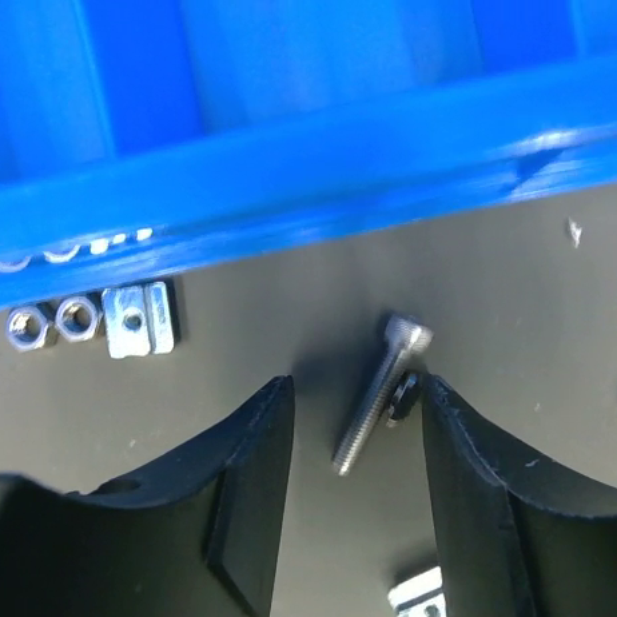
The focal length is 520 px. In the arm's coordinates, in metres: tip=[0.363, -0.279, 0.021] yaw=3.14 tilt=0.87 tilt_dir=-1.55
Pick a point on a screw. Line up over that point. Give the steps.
Screw: at (406, 337)
Where the gripper would land: (356, 387)
Error right in the picture ≈ 0.015 m
Error up in the picture ≈ 0.015 m
Picture right, in the arm's axes = (cos(yaw), sin(yaw)) = (cos(3.14), sin(3.14)) = (-1.000, 0.002)
Picture up, in the arm's axes = (-sin(yaw), cos(yaw)) = (-0.002, -1.000)
Move = error right * picture right + error up * picture up = 0.015 * (-1.000, 0.002) + 0.015 * (-0.002, -1.000) = (-0.015, -0.015) m
Target = tip + move = (0.363, -0.279) + (-0.015, -0.015) = (0.348, -0.294) m
Length of the move = sqrt((-0.015)^2 + (-0.015)^2) = 0.021 m
Lined up to begin with (within 0.02 m)? 0.021 >= 0.02, so no
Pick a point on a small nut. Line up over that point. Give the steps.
Small nut: at (30, 330)
Where the gripper would land: (356, 387)
Error right in the picture ≈ -0.099 m
Error up in the picture ≈ 0.018 m
Picture right, in the arm's axes = (cos(yaw), sin(yaw)) = (cos(3.14), sin(3.14)) = (-1.000, 0.002)
Picture up, in the arm's axes = (-sin(yaw), cos(yaw)) = (-0.002, -1.000)
Move = error right * picture right + error up * picture up = -0.099 * (-1.000, 0.002) + 0.018 * (-0.002, -1.000) = (0.099, -0.018) m
Target = tip + move = (0.363, -0.279) + (0.099, -0.018) = (0.462, -0.297) m
Length of the move = sqrt(0.099^2 + (-0.018)^2) = 0.101 m
Lined up to begin with (within 0.02 m)? 0.101 >= 0.02, so no
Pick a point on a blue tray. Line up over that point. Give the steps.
Blue tray: at (273, 139)
Where the gripper would land: (356, 387)
Error right in the picture ≈ -0.006 m
Error up in the picture ≈ 0.043 m
Picture right, in the arm's axes = (cos(yaw), sin(yaw)) = (cos(3.14), sin(3.14)) = (-1.000, 0.002)
Picture up, in the arm's axes = (-sin(yaw), cos(yaw)) = (-0.002, -1.000)
Move = error right * picture right + error up * picture up = -0.006 * (-1.000, 0.002) + 0.043 * (-0.002, -1.000) = (0.006, -0.043) m
Target = tip + move = (0.363, -0.279) + (0.006, -0.043) = (0.369, -0.322) m
Length of the move = sqrt(0.006^2 + (-0.043)^2) = 0.043 m
Lined up to begin with (within 0.02 m)? 0.043 >= 0.02, so no
